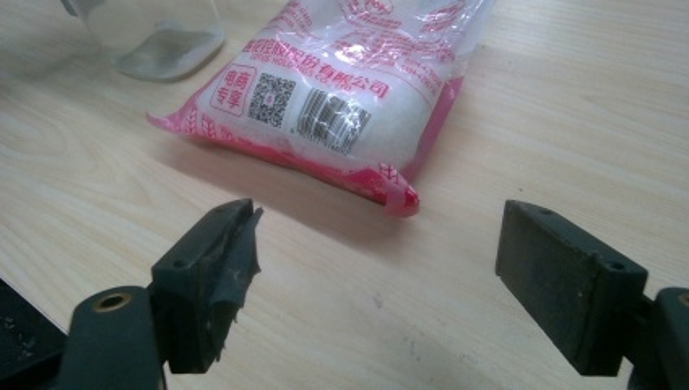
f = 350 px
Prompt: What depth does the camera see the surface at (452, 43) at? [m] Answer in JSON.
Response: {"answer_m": 0.172}

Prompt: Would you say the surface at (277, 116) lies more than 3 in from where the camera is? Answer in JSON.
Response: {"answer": true}

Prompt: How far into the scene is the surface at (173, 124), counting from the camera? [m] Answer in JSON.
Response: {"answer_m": 0.202}

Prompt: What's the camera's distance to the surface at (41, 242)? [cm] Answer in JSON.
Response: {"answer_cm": 17.4}

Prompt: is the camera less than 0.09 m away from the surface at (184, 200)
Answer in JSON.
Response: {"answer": false}

